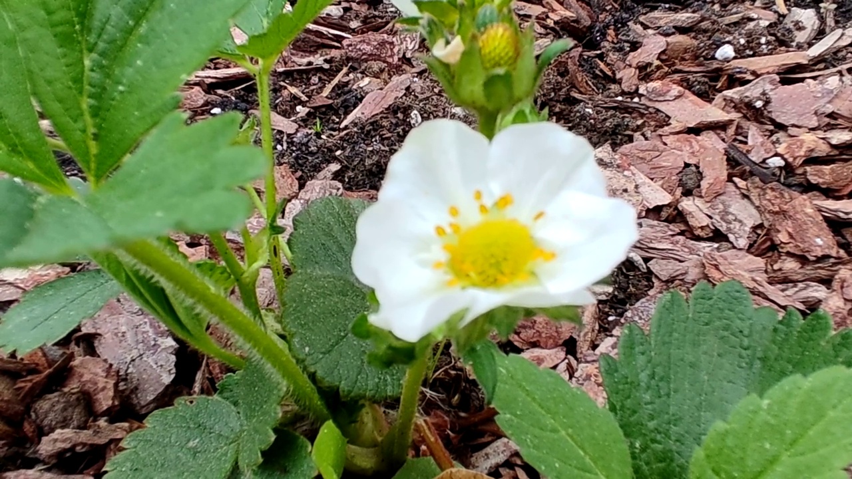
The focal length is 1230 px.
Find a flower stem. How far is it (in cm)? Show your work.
Location: (271, 173)
Endpoints: (262, 62), (279, 299)
Size in the image = √((279 - 262)² + (299 - 62)²) = 238 px
Physical size ≈ 3.8 cm
Distance = focal length × physical size / size in the image = 1230 × 3.8 / 238 = 19.6 cm
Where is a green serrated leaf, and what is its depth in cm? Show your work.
Location: (332, 303)
Endpoints: (312, 203), (351, 397)
Size in the image = √((351 - 312)² + (397 - 203)²) = 198 px
Physical size ≈ 2.8 cm
Distance = focal length × physical size / size in the image = 1230 × 2.8 / 198 = 17.4 cm
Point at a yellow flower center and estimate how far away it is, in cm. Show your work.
Location: (490, 248)
Endpoints: (444, 249), (554, 253)
Size in the image = √((554 - 444)² + (253 - 249)²) = 110 px
Physical size ≈ 1.3 cm
Distance = focal length × physical size / size in the image = 1230 × 1.3 / 110 = 14.5 cm
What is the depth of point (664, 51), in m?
0.266
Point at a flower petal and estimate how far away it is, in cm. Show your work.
Location: (542, 165)
Endpoints: (488, 162), (600, 169)
Size in the image = √((600 - 488)² + (169 - 162)²) = 112 px
Physical size ≈ 1.3 cm
Distance = focal length × physical size / size in the image = 1230 × 1.3 / 112 = 14.3 cm
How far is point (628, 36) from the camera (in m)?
0.273
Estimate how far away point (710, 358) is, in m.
0.172
